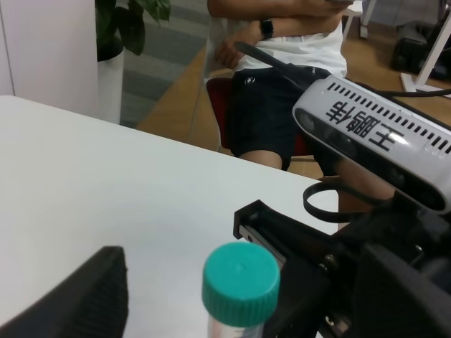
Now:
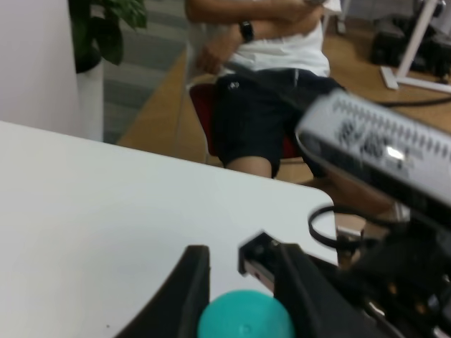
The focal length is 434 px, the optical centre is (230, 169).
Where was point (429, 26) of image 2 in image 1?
out of view
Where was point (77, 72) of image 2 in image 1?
[99, 60]
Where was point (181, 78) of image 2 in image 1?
[199, 73]
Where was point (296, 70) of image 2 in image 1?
[313, 69]
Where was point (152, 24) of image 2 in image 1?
[175, 19]
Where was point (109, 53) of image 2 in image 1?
[130, 43]
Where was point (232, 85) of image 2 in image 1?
[249, 79]
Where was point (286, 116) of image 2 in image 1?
hidden
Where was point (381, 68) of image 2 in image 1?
[401, 74]
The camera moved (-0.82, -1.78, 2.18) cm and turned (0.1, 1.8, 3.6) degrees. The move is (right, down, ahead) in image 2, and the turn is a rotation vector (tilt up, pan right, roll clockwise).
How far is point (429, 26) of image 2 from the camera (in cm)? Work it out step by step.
Match in image 1: out of view, so can't triangulate
Depth by eye ≈ 319.3 cm
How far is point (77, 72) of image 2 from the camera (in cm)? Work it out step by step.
Match in image 1: (99, 60)
Lens distortion: small
Without the rotation = (99, 60) rotated by (-0.1, -1.8, -3.6) degrees = (77, 69)
Parallax in y = 69 - 72 = -3 px, too small to triangulate
Depth by eye ≈ 138.9 cm
